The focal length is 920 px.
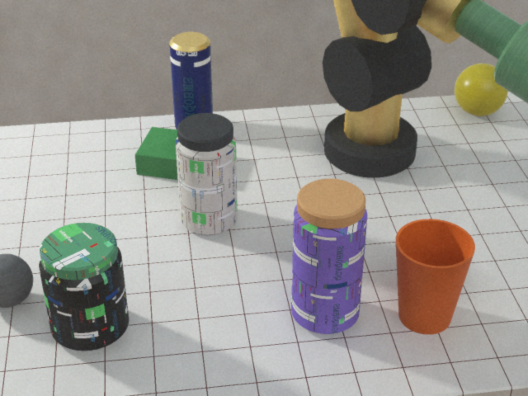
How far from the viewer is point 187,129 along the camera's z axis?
101.2cm

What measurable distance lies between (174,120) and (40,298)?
36.5 centimetres

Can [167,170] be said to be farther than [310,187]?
Yes

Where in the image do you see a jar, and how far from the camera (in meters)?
(83, 286), 0.863 meters

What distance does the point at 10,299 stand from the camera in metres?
0.94

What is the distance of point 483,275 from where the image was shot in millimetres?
1014

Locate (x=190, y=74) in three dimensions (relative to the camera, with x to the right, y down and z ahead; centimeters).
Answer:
(-9.6, -16.0, 118.8)

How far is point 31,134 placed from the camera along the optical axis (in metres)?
1.25

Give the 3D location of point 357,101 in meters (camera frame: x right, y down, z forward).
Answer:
(0.114, -0.118, 1.112)

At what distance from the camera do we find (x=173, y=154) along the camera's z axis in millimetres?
1153

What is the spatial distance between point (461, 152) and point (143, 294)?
484 mm

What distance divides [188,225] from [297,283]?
0.20 metres

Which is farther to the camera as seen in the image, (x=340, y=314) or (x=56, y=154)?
(x=56, y=154)

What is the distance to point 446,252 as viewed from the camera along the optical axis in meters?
0.94

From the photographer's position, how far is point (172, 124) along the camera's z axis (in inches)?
50.17

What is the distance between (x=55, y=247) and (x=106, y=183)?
28.5 cm

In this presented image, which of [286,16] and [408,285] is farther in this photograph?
[286,16]

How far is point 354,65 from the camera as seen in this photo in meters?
1.09
